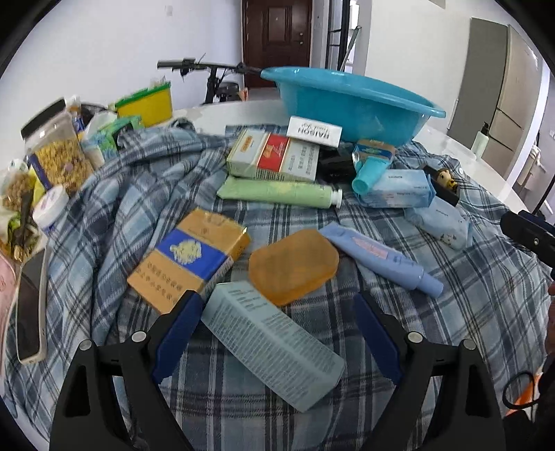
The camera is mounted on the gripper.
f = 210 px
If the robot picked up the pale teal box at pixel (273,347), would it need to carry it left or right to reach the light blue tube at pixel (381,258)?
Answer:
Right
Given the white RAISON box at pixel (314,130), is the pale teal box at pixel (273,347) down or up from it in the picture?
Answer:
Down
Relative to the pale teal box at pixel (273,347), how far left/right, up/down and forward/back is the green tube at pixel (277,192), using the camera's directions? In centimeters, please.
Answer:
0.2 cm right, 9.4 cm up, 10.1 cm forward
